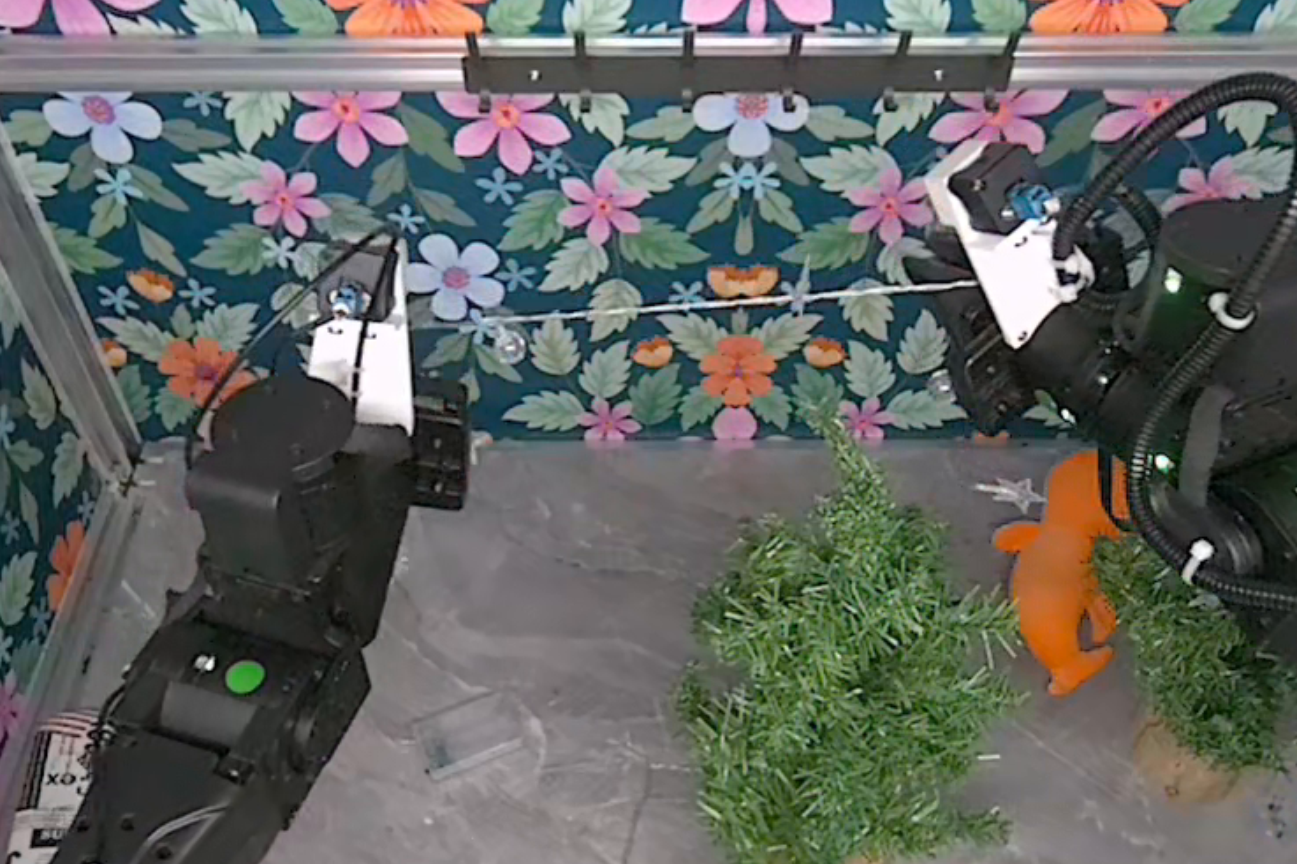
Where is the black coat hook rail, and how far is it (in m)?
(479, 80), 0.936 m
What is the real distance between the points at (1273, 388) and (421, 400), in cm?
38.0
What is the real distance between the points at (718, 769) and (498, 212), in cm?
54.8
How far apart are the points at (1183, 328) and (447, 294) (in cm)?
74.1
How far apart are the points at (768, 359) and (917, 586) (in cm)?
55.0
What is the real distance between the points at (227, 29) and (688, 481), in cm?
54.6
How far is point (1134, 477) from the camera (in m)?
0.556
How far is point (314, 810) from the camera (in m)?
0.995
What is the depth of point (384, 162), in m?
1.031
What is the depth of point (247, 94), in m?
0.978
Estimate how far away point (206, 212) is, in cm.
105.2
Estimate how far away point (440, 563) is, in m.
1.142
